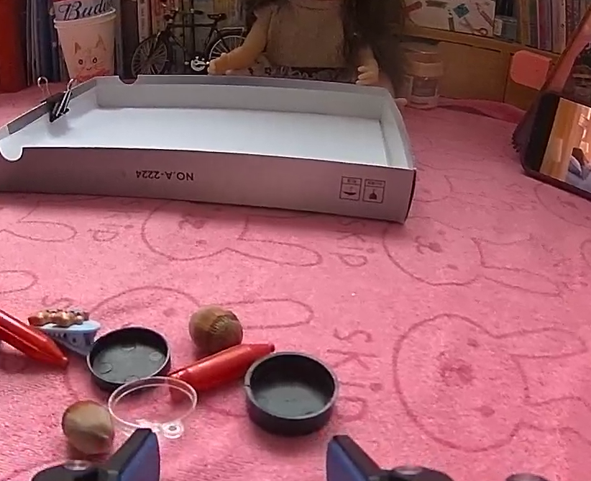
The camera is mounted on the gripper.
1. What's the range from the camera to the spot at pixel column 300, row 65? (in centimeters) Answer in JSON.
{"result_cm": 56.9}
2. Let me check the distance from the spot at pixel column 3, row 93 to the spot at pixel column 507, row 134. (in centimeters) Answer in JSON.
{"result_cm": 64.7}
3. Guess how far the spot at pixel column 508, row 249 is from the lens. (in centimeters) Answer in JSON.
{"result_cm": 31.7}
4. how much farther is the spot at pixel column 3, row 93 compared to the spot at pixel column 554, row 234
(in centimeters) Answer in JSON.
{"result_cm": 30.5}
